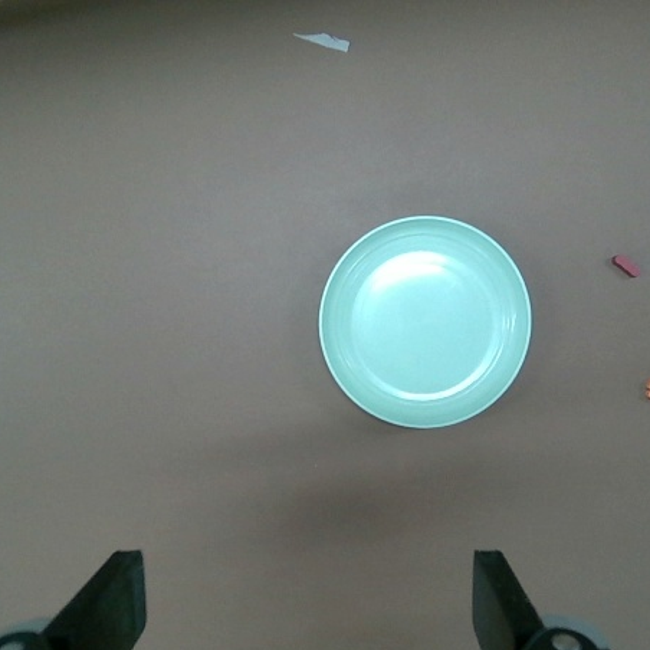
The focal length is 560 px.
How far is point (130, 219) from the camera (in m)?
0.542
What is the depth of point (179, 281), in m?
0.546
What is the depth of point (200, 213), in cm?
54.0
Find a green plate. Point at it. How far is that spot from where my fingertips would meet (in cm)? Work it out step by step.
Where the fingertips would meet: at (310, 562), depth ≈ 16.4 cm
Green plate: at (424, 317), depth ≈ 53.6 cm
Ahead = object depth − fingertip depth = 53.6 − 16.4 = 37.2 cm
Right of the fingertips ≈ 8.7 cm
Down from the fingertips ≈ -9.5 cm
Straight-line distance = √(ahead² + right² + down²) = √(37.2² + 8.7² + (-9.5)²) = 39.4 cm
